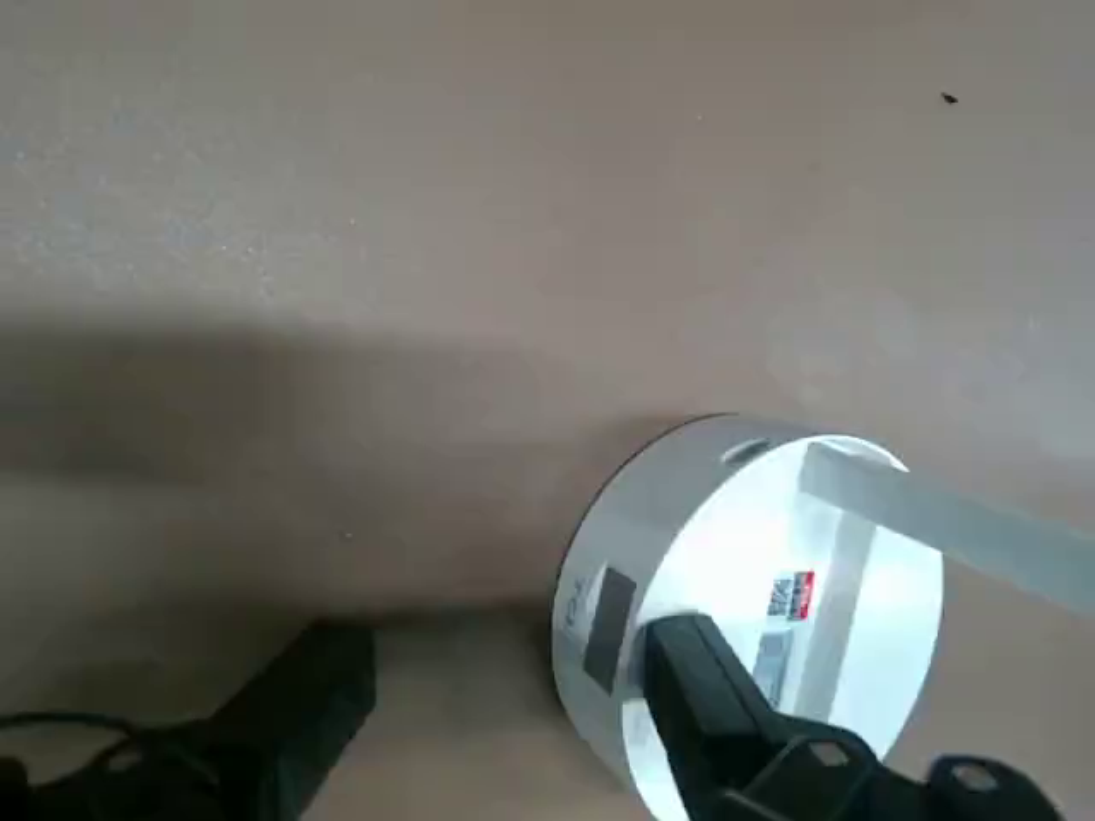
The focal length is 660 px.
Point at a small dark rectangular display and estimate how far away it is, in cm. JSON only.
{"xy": [618, 589], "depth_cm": 16.0}
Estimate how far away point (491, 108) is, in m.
0.156
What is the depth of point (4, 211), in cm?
11.9
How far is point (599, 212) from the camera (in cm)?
17.3
